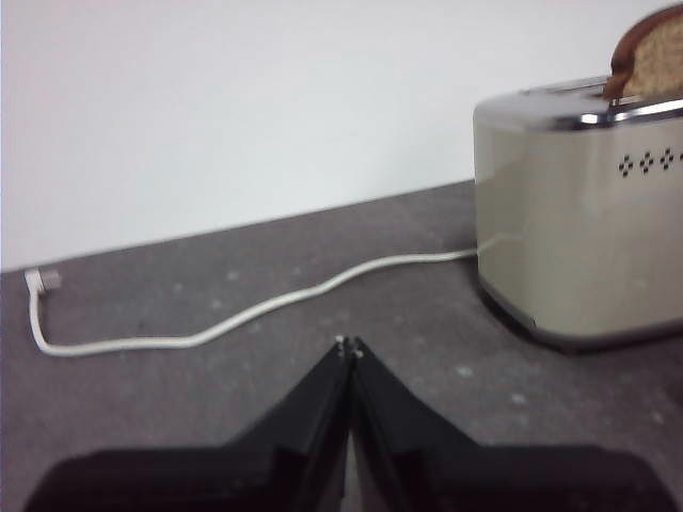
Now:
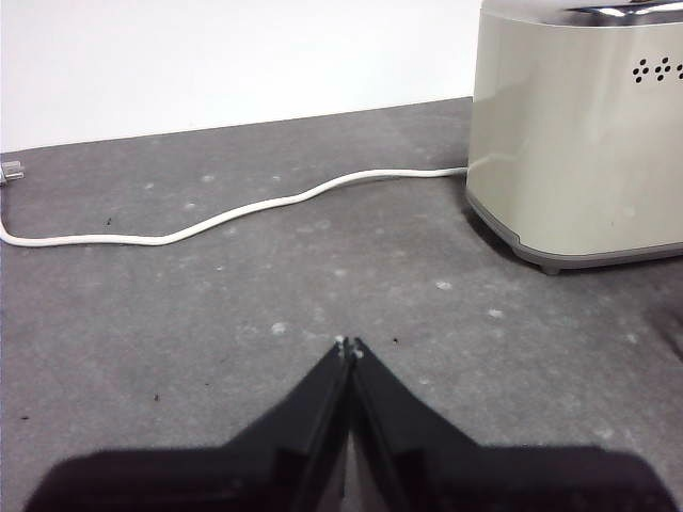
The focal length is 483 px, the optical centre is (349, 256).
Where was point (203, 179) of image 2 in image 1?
[228, 277]
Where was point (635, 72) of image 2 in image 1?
[620, 167]
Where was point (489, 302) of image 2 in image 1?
[512, 387]
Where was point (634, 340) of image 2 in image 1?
[660, 420]
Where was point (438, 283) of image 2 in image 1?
[459, 369]
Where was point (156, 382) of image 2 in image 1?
hidden
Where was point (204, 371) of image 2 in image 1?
hidden
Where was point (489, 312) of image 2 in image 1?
[512, 397]
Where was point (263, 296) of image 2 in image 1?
hidden
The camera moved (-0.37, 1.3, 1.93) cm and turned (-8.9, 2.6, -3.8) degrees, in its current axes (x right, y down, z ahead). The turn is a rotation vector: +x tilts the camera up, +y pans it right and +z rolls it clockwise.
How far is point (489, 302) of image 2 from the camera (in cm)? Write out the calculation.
Match in image 1: (512, 387)
Lens distortion: small
With the camera's turn undone = (512, 387) rotated by (8.9, -2.6, 3.8) degrees = (477, 317)
Parallax in y = 317 − 302 = 15 px
Pixels from centre = 317 − 256 = 61 px
Depth = (focal length × move down − pixels from centre × move ahead) / parallax = (483 × 1.3 − 61 × 1.93) / 15 = (627.9 − 117.73) / 15 = 510.17 / 15 = 34.0 cm
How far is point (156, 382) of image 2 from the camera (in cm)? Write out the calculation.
Match in image 1: hidden, so can't triangulate
Estimated depth ≈ 29.3 cm
